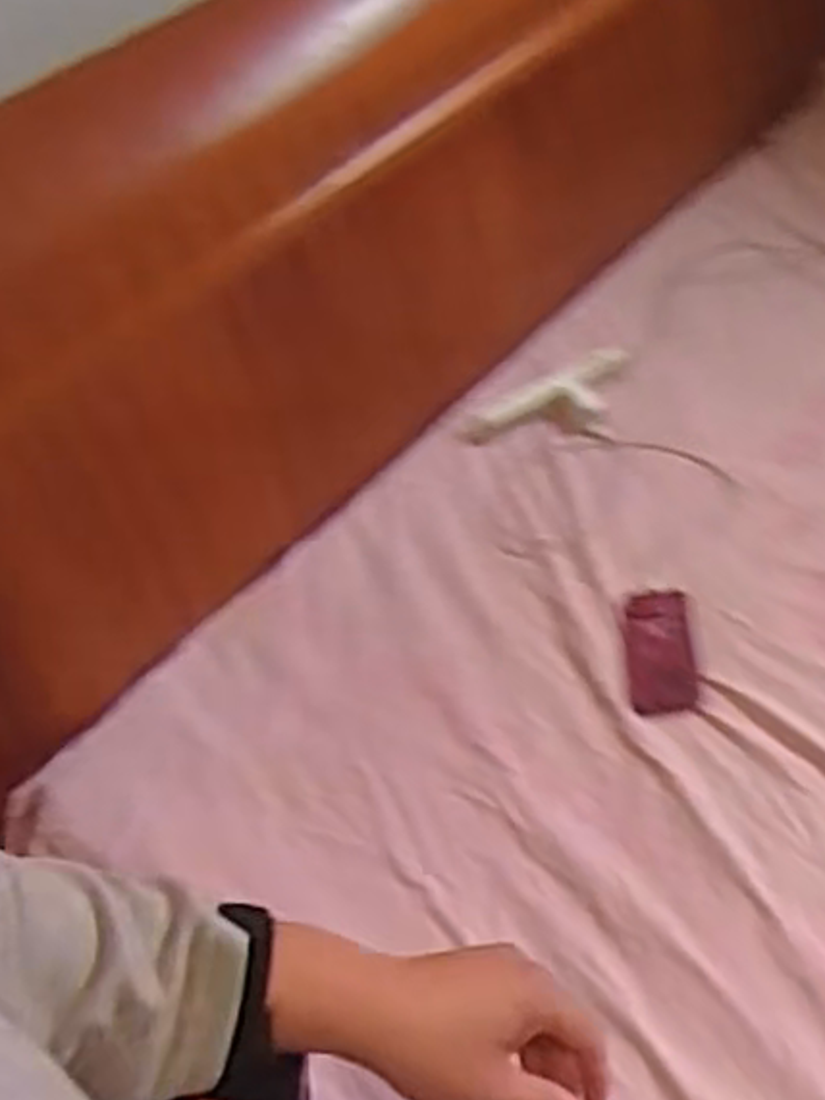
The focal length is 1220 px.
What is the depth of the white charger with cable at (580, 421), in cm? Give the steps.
Edges: (457, 437), (734, 479)
Real size across the view ≈ 34.3 cm
Apparent size = sqrt((734 - 457)^2 + (479 - 437)^2) = 280 px
Distance = focal length * real size / apparent size = 1220 * 34.3 / 280 = 149.4 cm
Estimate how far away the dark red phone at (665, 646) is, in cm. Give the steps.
Edges: (651, 590), (668, 716)
Real size across the view ≈ 13.2 cm
Apparent size = sqrt((668 - 651)^2 + (716 - 590)^2) = 127 px
Distance = focal length * real size / apparent size = 1220 * 13.2 / 127 = 126.8 cm
